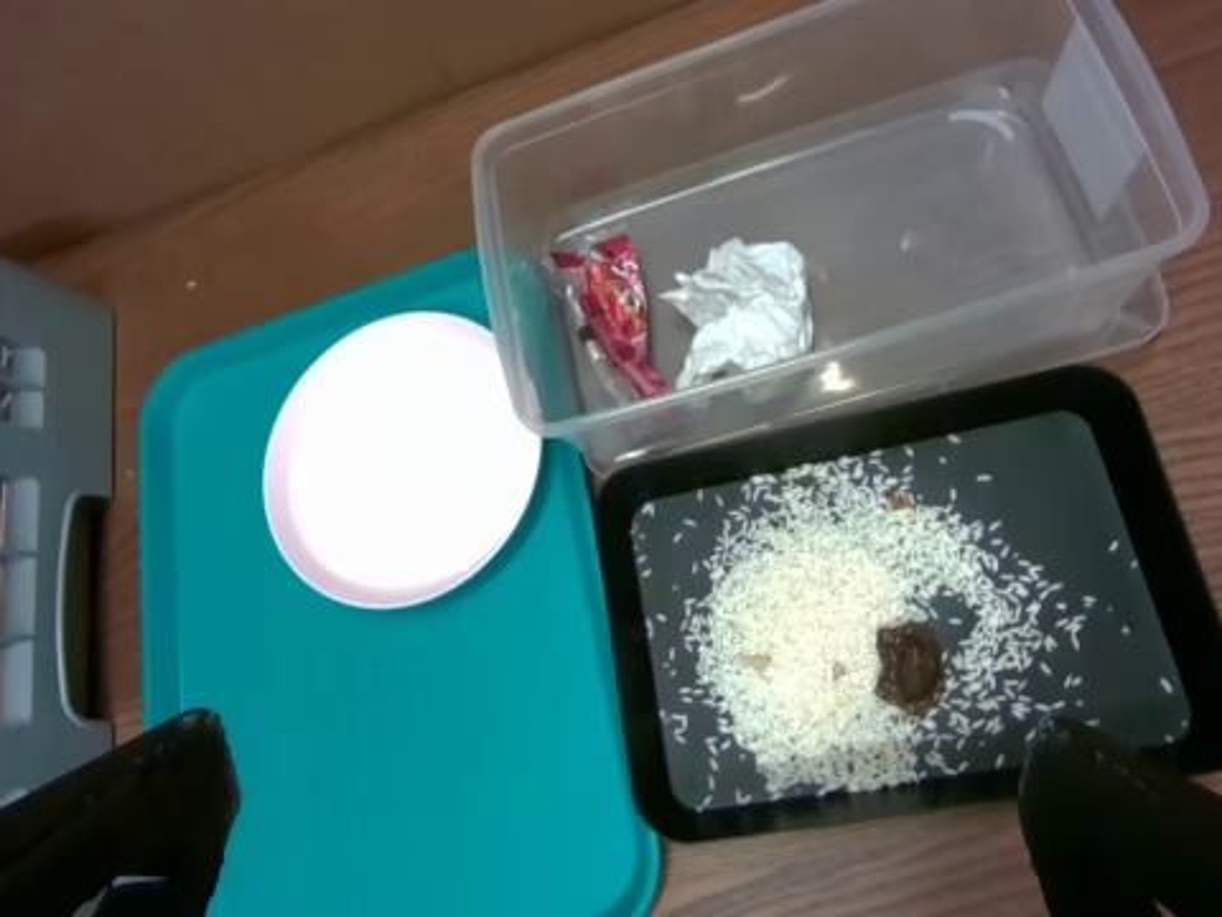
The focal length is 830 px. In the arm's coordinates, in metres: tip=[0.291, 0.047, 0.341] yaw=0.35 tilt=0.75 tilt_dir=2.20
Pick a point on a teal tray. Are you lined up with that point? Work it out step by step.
Teal tray: pixel (423, 717)
Where the gripper would land if lowered vertically: (792, 712)
Offset right in the image ≈ -0.206 m
Offset up in the image ≈ -0.005 m
Image right, in the arm's axes = (cos(yaw), sin(yaw)) = (cos(0.35), sin(0.35)) = (0.939, 0.343)
Image up, in the arm's axes = (-sin(yaw), cos(yaw)) = (-0.343, 0.939)
Move = offset right × image right + offset up × image up = -0.206 × (0.939, 0.343) + (-0.005) × (-0.343, 0.939) = (-0.192, -0.075) m
New position = tip + move = (0.291, 0.047) + (-0.192, -0.075) = (0.099, -0.028) m
Distance to move = √((-0.192)² + (-0.075)²) = 0.206 m
Lined up (within 0.02 m)? 0.206 ≥ 0.02, so no
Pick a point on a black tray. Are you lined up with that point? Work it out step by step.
Black tray: pixel (963, 434)
Where the gripper would land if lowered vertically: (792, 712)
Offset right in the image ≈ 0.095 m
Offset up in the image ≈ 0.142 m
Image right, in the arm's axes = (cos(yaw), sin(yaw)) = (cos(0.35), sin(0.35)) = (0.939, 0.343)
Image up, in the arm's axes = (-sin(yaw), cos(yaw)) = (-0.343, 0.939)
Move = offset right × image right + offset up × image up = 0.095 × (0.939, 0.343) + 0.142 × (-0.343, 0.939) = (0.040, 0.166) m
New position = tip + move = (0.291, 0.047) + (0.040, 0.166) = (0.331, 0.213) m
Distance to move = √(0.040² + 0.166²) = 0.171 m
Lined up (within 0.02 m)? 0.171 ≥ 0.02, so no
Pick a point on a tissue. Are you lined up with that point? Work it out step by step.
Tissue: pixel (742, 296)
Where the gripper would land if lowered vertically: (792, 712)
Offset right in the image ≈ -0.013 m
Offset up in the image ≈ 0.210 m
Image right, in the arm's axes = (cos(yaw), sin(yaw)) = (cos(0.35), sin(0.35)) = (0.939, 0.343)
Image up, in the arm's axes = (-sin(yaw), cos(yaw)) = (-0.343, 0.939)
Move = offset right × image right + offset up × image up = -0.013 × (0.939, 0.343) + 0.210 × (-0.343, 0.939) = (-0.084, 0.193) m
New position = tip + move = (0.291, 0.047) + (-0.084, 0.193) = (0.207, 0.240) m
Distance to move = √((-0.084)² + 0.193²) = 0.210 m
Lined up (within 0.02 m)? 0.210 ≥ 0.02, so no
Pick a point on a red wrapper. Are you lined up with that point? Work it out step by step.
Red wrapper: pixel (599, 271)
Where the gripper would land if lowered vertically: (792, 712)
Offset right in the image ≈ -0.101 m
Offset up in the image ≈ 0.254 m
Image right, in the arm's axes = (cos(yaw), sin(yaw)) = (cos(0.35), sin(0.35)) = (0.939, 0.343)
Image up, in the arm's axes = (-sin(yaw), cos(yaw)) = (-0.343, 0.939)
Move = offset right × image right + offset up × image up = -0.101 × (0.939, 0.343) + 0.254 × (-0.343, 0.939) = (-0.182, 0.204) m
New position = tip + move = (0.291, 0.047) + (-0.182, 0.204) = (0.109, 0.251) m
Distance to move = √((-0.182)² + 0.204²) = 0.273 m
Lined up (within 0.02 m)? 0.273 ≥ 0.02, so no
